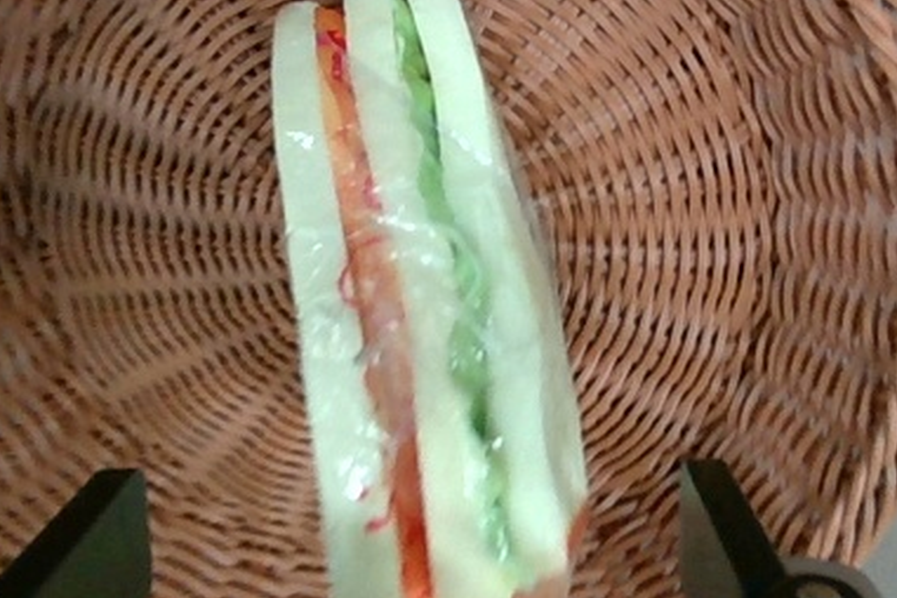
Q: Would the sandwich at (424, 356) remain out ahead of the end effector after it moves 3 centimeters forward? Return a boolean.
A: False
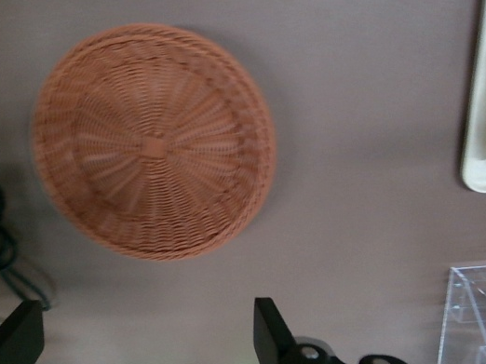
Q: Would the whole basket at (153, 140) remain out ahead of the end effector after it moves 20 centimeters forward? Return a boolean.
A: True
